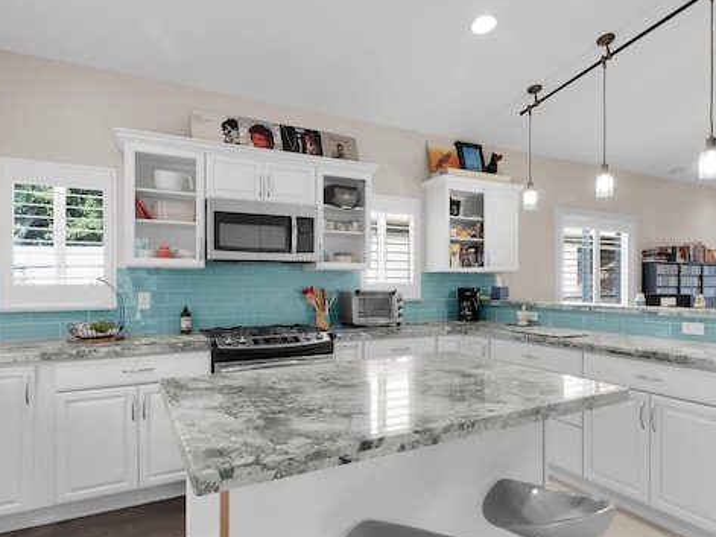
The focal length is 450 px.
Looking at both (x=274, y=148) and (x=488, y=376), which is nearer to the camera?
(x=488, y=376)

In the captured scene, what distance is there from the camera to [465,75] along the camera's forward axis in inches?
134

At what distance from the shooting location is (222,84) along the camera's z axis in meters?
3.44

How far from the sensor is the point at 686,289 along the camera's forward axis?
18.6ft

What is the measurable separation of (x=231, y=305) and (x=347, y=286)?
3.26ft

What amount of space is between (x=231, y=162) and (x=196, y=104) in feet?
2.04

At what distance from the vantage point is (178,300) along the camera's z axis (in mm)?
3342

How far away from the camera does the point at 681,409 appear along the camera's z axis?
219 centimetres

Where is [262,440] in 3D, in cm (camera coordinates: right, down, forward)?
(-20, 36, 95)

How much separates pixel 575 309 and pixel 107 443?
3.33 meters

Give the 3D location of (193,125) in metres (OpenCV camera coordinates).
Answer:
(-1.15, -1.01, 3.29)

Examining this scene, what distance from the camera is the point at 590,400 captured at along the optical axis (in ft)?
4.18

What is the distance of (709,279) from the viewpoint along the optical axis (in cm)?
586

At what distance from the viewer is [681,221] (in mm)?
6057

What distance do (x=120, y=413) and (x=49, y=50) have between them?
230cm

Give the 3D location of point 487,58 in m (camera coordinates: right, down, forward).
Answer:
(0.91, -1.47, 3.20)

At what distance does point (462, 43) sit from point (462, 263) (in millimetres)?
1918

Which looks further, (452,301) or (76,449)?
(452,301)

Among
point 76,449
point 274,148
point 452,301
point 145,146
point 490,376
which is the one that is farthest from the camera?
point 452,301

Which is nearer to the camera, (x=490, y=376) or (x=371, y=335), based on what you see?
(x=490, y=376)

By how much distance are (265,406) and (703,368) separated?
2110mm

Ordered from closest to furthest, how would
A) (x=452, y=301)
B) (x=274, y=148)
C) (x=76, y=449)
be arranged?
(x=76, y=449) < (x=274, y=148) < (x=452, y=301)

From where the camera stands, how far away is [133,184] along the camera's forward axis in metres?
2.98
